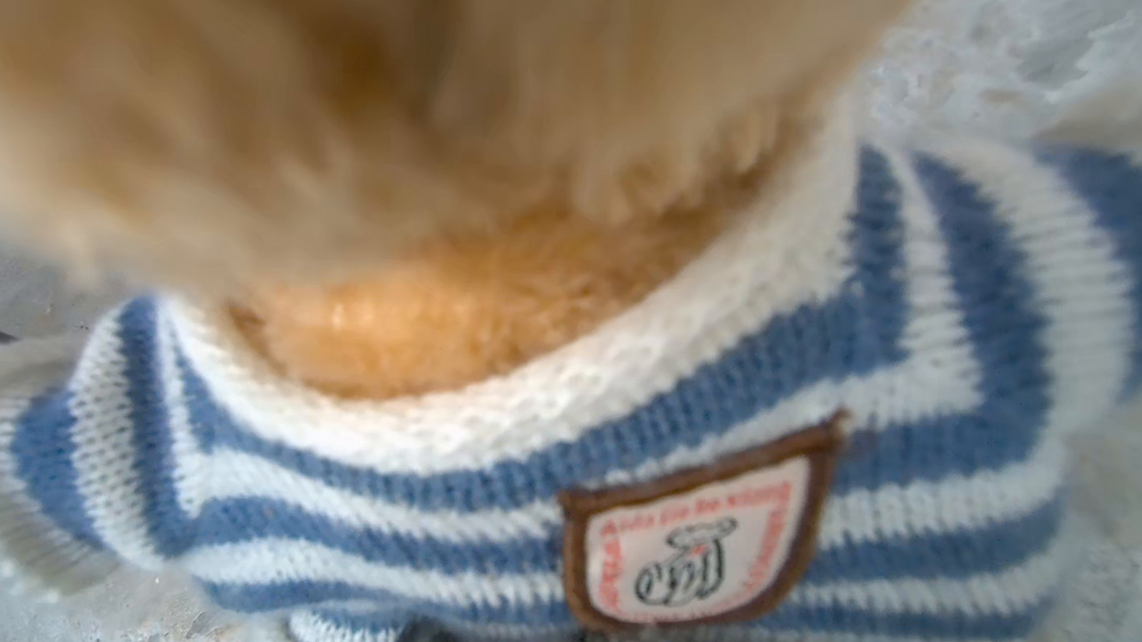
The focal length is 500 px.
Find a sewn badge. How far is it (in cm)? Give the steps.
Position in the image: (683, 549)
Edges: (564, 581), (821, 508)
Apparent size = √((821 − 564)² + (581 − 508)²) = 267 px
Actual size ≈ 3.6 cm
Depth = focal length × actual size ÷ apparent size = 500 × 3.6 ÷ 267 = 6.7 cm
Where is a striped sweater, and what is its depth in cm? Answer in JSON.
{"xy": [960, 289], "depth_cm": 6.4}
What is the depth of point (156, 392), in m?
0.077
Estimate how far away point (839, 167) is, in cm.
6.2
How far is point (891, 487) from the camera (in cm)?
6.8
